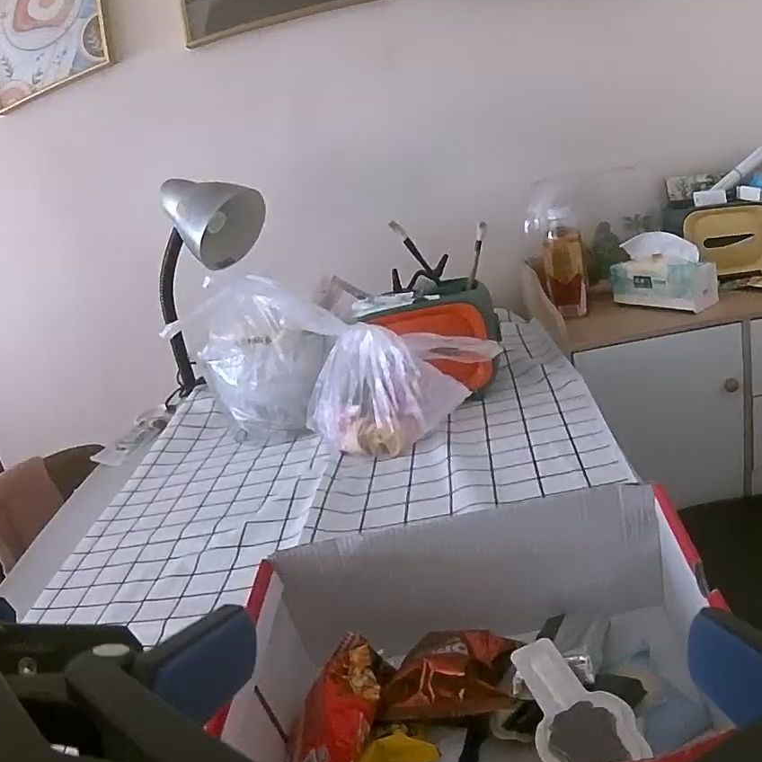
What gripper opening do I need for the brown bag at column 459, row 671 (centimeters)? About 6.8 centimeters.
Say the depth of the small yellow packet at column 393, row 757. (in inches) About 13.9 inches.
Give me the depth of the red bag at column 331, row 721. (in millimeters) About 344 millimeters.
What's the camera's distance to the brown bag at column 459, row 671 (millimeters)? About 382 millimeters.
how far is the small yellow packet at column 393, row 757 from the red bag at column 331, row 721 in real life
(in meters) About 0.043 meters.
